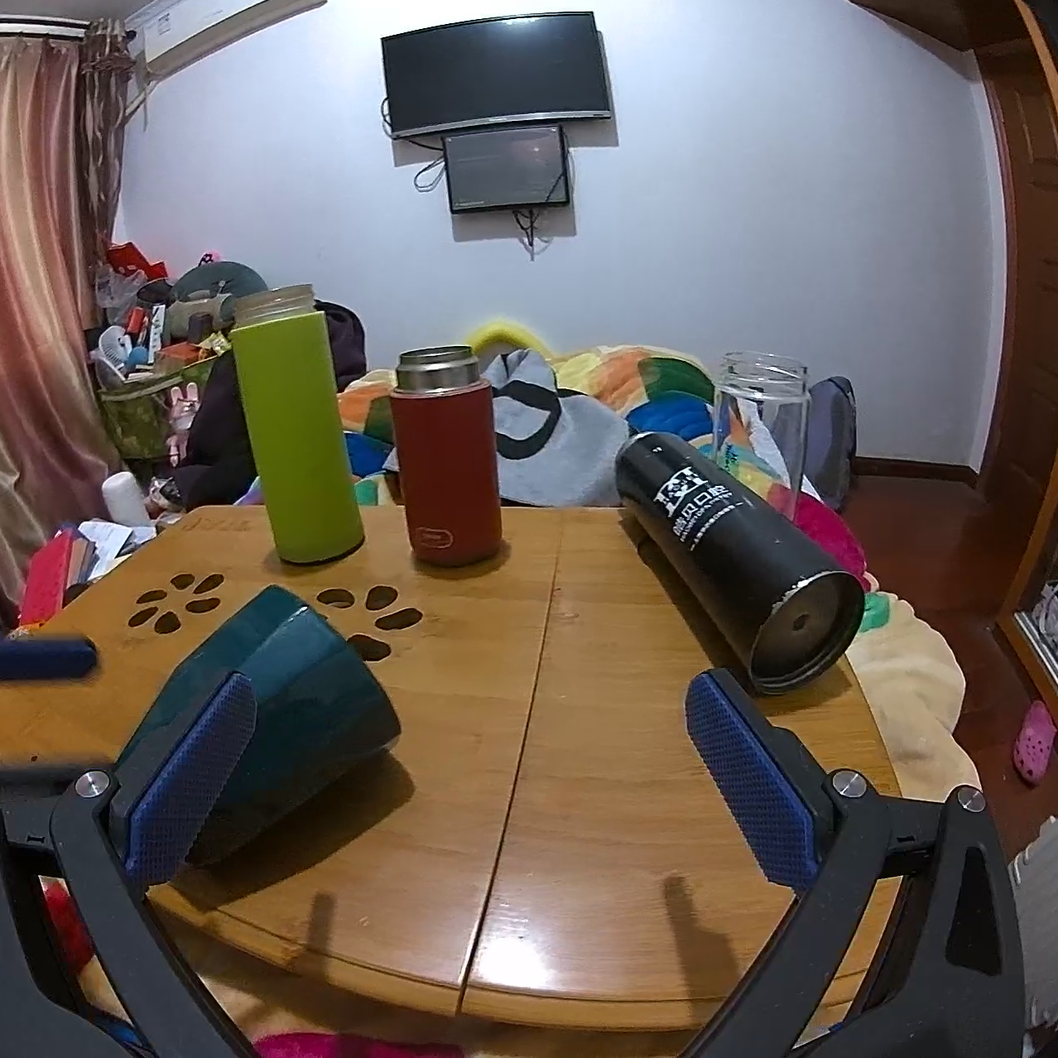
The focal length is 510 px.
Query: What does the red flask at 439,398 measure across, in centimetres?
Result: 5.7 centimetres
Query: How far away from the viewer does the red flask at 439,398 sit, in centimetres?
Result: 26.9 centimetres
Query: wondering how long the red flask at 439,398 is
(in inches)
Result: 5.1 inches
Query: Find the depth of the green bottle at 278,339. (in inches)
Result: 10.8 inches
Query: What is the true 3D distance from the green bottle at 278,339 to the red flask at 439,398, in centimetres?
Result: 10.6 centimetres
